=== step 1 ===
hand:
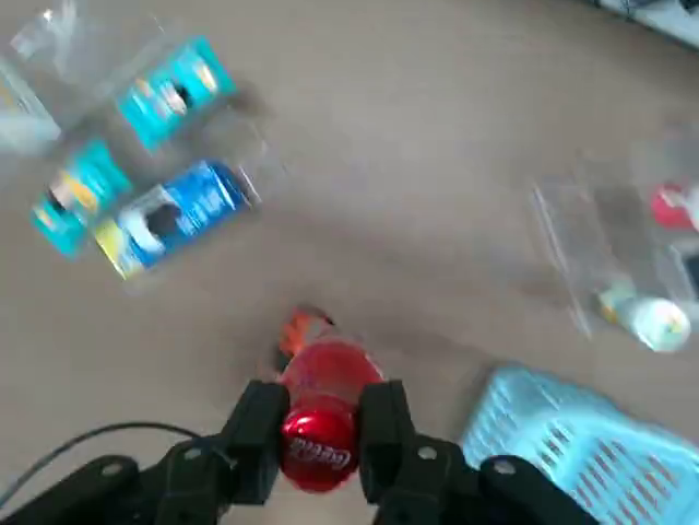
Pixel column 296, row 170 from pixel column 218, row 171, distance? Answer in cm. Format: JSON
{"result_cm": 10.7}
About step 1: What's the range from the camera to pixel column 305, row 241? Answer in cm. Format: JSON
{"result_cm": 59.2}
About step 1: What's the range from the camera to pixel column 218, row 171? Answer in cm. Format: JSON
{"result_cm": 50.8}
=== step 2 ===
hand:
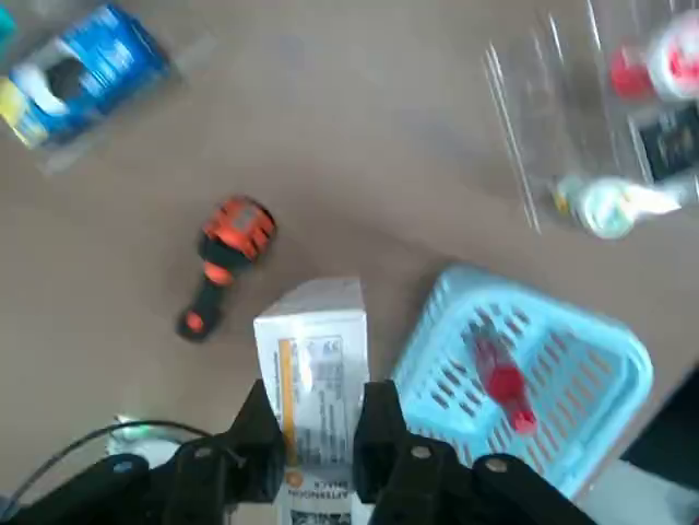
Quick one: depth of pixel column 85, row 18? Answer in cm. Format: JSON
{"result_cm": 49.9}
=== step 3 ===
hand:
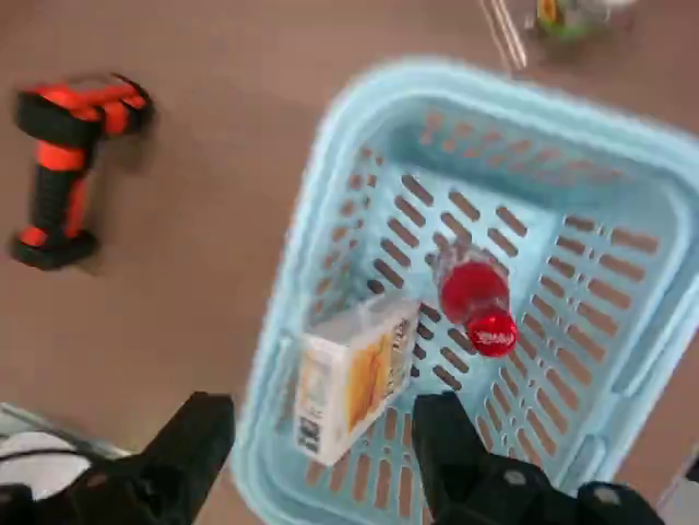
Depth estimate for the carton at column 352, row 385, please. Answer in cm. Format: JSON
{"result_cm": 30.6}
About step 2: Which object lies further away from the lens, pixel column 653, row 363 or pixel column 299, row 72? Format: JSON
{"result": "pixel column 653, row 363"}
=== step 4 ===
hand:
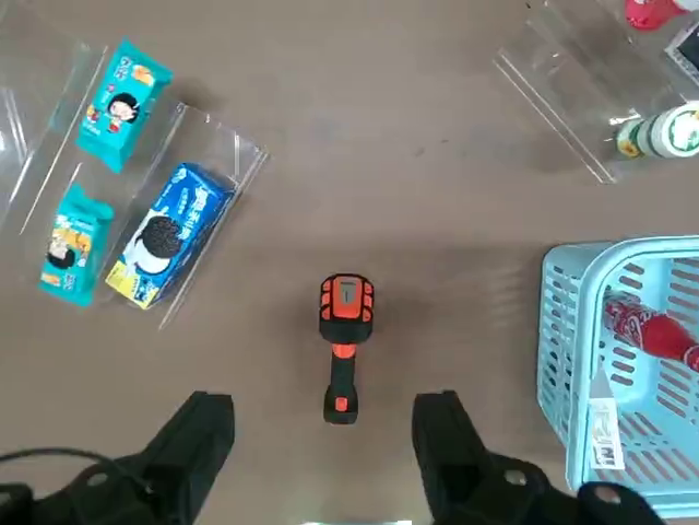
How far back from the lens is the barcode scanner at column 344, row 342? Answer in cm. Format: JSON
{"result_cm": 53.1}
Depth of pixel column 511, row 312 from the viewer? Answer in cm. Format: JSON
{"result_cm": 61.3}
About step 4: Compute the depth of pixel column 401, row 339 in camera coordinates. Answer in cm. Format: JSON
{"result_cm": 62.2}
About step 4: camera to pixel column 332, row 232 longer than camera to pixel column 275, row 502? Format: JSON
{"result": false}
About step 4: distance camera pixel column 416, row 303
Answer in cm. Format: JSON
{"result_cm": 60.9}
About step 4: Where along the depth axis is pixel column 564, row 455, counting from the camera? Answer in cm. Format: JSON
{"result_cm": 66.9}
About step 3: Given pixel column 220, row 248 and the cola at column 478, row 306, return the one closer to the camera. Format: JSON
{"result": "cola at column 478, row 306"}
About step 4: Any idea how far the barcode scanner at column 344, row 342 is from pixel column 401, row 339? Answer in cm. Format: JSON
{"result_cm": 12.2}
